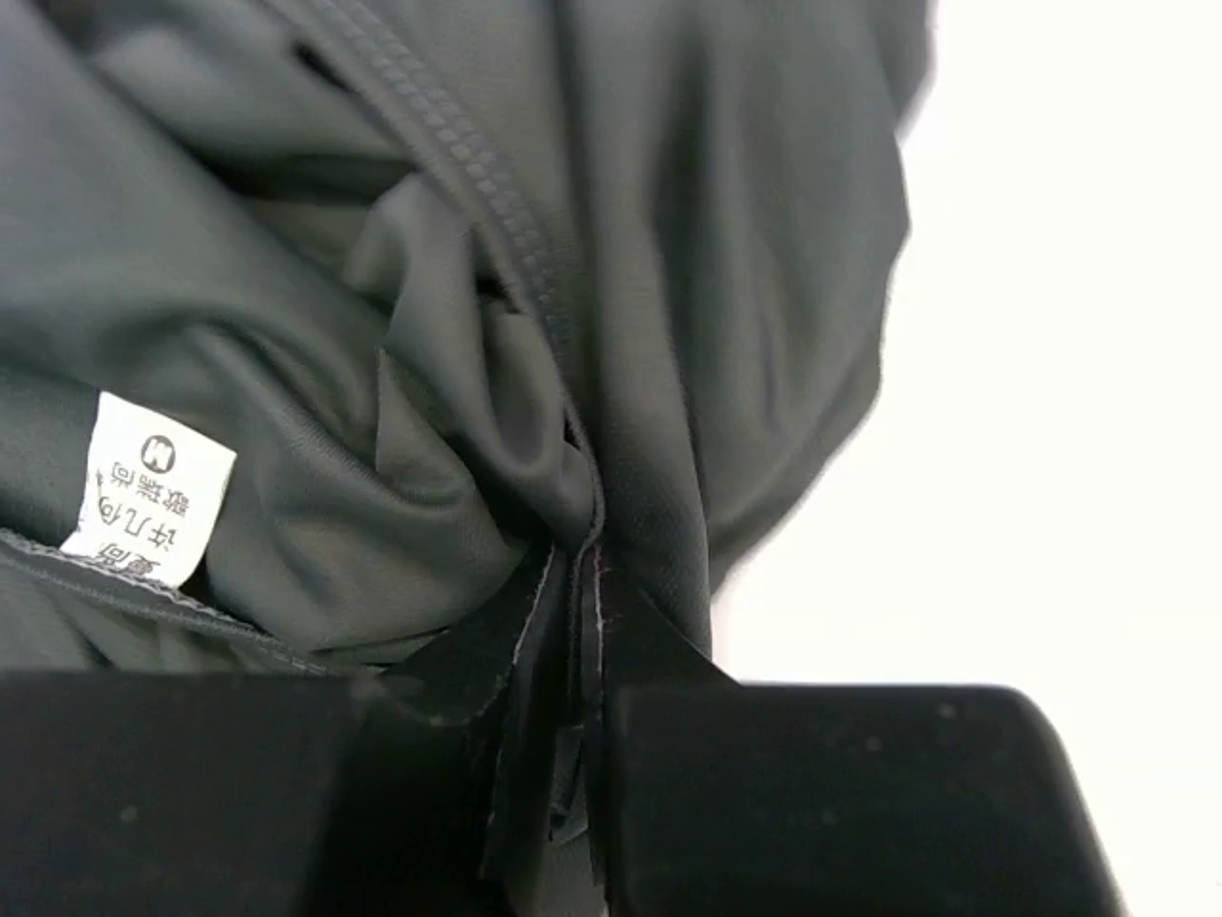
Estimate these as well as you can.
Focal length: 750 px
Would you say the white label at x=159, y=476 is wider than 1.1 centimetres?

yes

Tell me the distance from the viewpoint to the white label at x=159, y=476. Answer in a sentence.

The camera sees the white label at x=159, y=476 at a depth of 126 millimetres.

